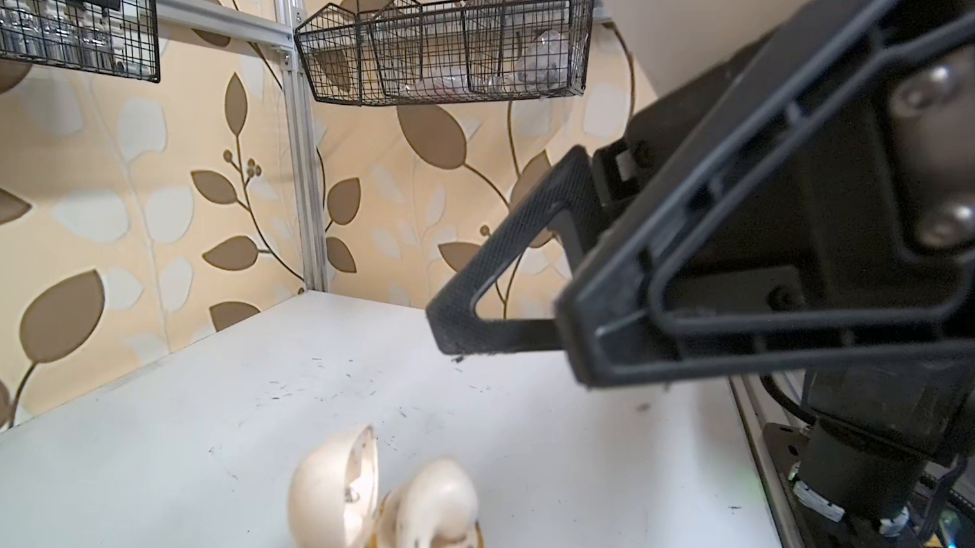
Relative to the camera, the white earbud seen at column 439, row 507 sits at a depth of 8.4 cm.
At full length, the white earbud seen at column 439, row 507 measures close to 1.7 cm.
